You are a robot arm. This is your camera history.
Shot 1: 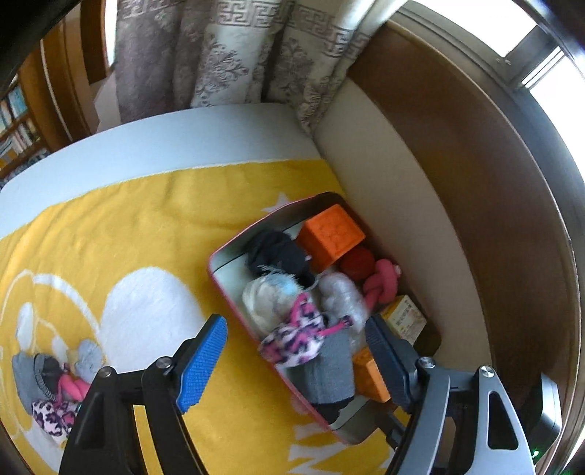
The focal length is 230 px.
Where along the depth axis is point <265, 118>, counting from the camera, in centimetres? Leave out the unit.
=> 36.7
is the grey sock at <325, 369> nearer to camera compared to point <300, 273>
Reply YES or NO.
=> YES
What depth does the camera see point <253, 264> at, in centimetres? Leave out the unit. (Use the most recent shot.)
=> 22.2
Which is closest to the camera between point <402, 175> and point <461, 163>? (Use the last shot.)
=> point <461, 163>
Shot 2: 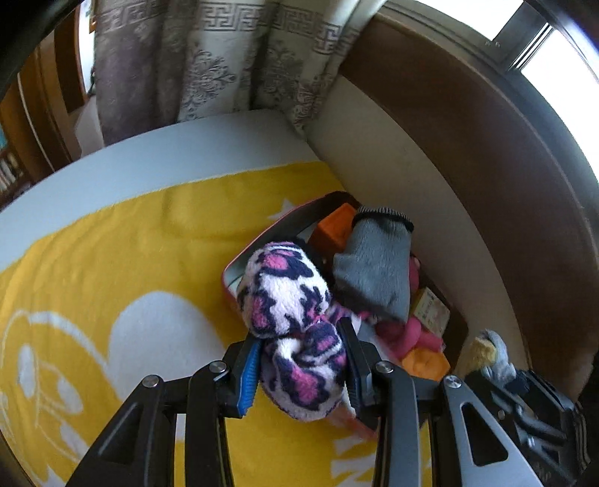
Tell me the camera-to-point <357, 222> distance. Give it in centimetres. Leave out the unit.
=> 20.7
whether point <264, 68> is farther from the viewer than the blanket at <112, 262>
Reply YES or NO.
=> YES
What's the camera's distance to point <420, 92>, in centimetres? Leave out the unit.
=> 16.3
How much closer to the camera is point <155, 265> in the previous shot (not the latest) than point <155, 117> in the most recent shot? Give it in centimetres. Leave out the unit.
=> 12.3
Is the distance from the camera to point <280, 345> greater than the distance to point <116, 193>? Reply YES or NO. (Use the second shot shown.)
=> NO
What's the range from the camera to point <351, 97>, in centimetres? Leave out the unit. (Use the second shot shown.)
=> 25.0
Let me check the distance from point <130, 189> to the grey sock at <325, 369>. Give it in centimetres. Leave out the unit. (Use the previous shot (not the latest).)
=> 33.3
